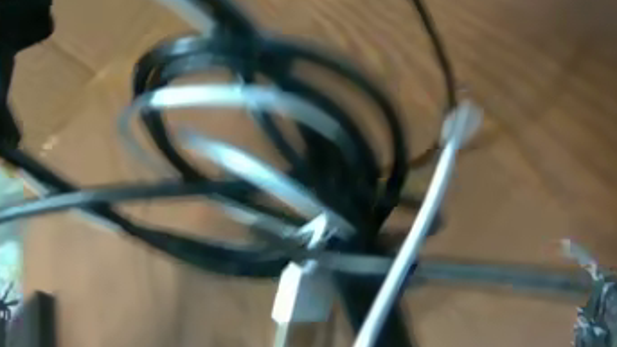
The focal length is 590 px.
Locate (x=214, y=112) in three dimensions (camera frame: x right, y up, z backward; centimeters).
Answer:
(-9.4, 6.2, -57.8)

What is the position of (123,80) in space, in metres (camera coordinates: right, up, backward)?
(-0.264, 0.133, -0.809)

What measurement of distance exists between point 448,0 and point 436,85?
3.14 inches

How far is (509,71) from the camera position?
35.7cm

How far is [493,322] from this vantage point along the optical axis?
28.7cm

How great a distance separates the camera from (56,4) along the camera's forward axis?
31.30 inches

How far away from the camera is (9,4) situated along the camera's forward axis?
0.569ft

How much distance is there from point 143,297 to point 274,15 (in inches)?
12.24

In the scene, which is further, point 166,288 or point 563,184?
point 166,288

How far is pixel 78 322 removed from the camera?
54.4cm

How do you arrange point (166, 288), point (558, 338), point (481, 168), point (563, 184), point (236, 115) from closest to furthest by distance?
1. point (558, 338)
2. point (563, 184)
3. point (481, 168)
4. point (166, 288)
5. point (236, 115)

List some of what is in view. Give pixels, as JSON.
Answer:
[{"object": "cables", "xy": [249, 146]}]

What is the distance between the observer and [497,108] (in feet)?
1.146

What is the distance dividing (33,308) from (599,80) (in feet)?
1.767

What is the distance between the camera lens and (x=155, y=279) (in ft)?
1.630

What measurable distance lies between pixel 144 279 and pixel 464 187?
11.77 inches

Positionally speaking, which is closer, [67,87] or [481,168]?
[481,168]

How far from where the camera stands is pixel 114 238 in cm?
58.1
